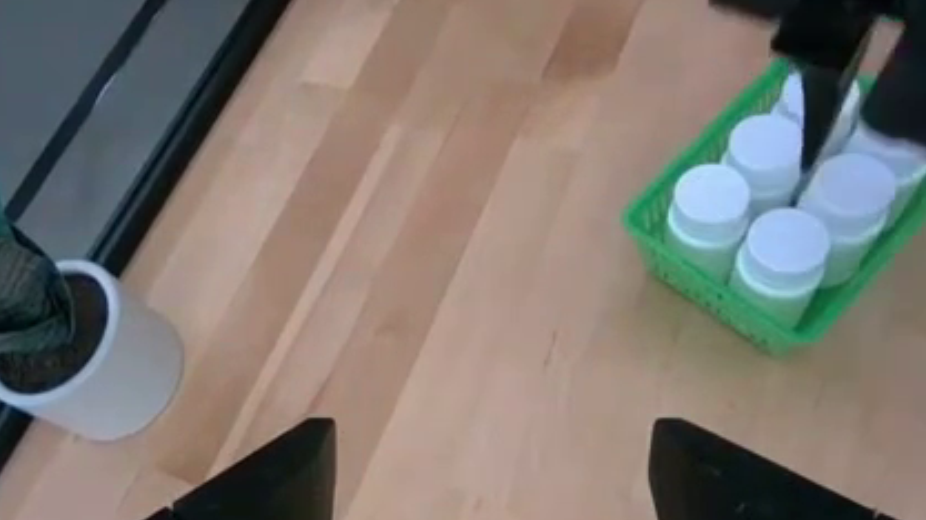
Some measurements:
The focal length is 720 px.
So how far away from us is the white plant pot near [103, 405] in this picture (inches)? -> From the lens, the white plant pot near [103, 405] is about 16.9 in away.
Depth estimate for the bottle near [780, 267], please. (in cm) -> The depth of the bottle near [780, 267] is 33.9 cm.
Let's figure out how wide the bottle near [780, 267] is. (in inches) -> Width-wise, the bottle near [780, 267] comes in at 1.6 in.
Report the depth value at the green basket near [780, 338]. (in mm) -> The green basket near [780, 338] is at a depth of 367 mm.
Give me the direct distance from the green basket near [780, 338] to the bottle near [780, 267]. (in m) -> A string stretched from the green basket near [780, 338] to the bottle near [780, 267] would measure 0.046 m.
